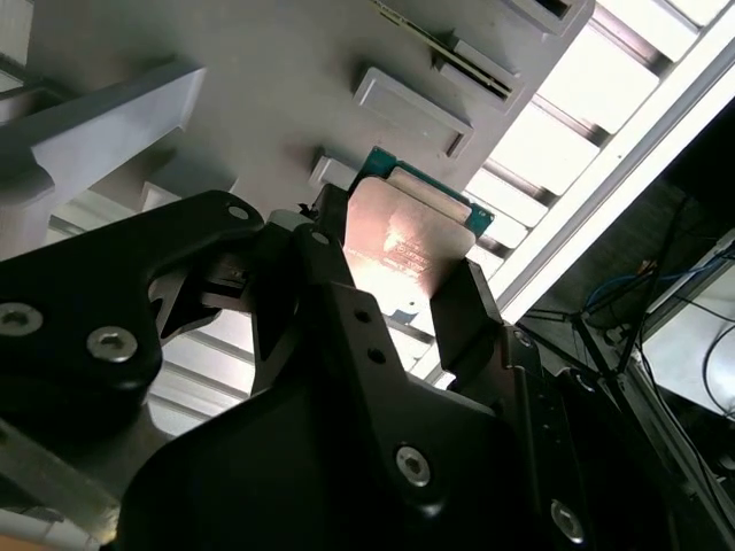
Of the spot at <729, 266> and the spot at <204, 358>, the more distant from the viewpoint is the spot at <729, 266>.
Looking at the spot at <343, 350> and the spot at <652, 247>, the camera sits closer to the spot at <343, 350>.
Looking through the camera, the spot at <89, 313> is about 6.6 centimetres away.
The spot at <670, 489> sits 8.5 centimetres from the camera.
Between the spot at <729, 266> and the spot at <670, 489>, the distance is 127.2 centimetres.
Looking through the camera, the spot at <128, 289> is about 7.3 centimetres away.
